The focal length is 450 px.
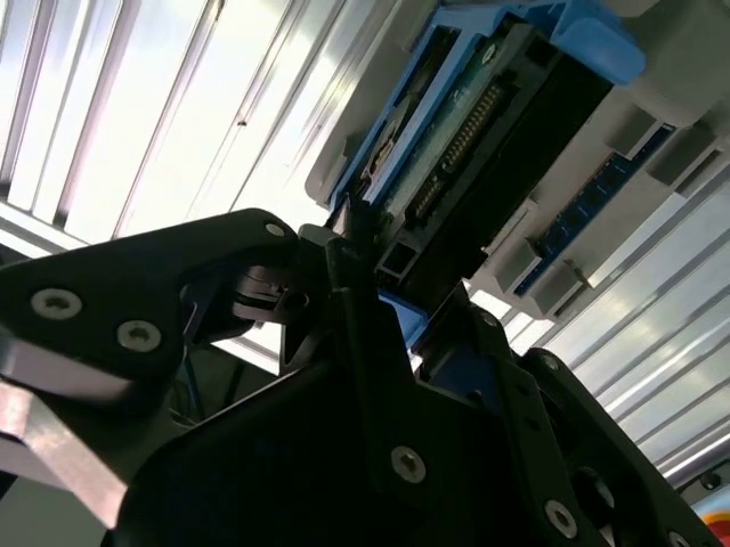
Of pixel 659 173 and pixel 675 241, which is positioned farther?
pixel 675 241

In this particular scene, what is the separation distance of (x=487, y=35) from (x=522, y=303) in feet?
0.796

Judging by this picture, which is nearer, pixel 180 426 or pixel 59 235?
pixel 180 426

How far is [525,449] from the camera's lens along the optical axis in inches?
3.20

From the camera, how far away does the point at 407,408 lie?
78 millimetres

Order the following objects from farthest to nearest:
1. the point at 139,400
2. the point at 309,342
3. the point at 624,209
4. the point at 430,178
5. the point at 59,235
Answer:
the point at 59,235, the point at 624,209, the point at 430,178, the point at 309,342, the point at 139,400

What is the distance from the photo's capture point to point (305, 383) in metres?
0.081

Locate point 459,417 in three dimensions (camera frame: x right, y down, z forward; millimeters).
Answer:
(19, 29, 89)

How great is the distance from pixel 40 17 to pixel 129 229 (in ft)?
0.443

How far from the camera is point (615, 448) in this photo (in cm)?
10.0

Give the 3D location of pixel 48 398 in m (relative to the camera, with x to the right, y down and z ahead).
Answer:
(-0.046, 0.019, 0.065)

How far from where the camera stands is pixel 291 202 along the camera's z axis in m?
0.308

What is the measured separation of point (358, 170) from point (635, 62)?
13.7 centimetres

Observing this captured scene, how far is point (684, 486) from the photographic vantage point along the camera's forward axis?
0.437 metres

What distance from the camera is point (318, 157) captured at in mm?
285

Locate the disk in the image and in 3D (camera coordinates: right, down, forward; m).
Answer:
[478,136], at (0.029, -0.034, 0.115)

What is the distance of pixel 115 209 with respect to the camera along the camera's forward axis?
0.314 metres

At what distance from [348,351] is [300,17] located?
23.0 centimetres
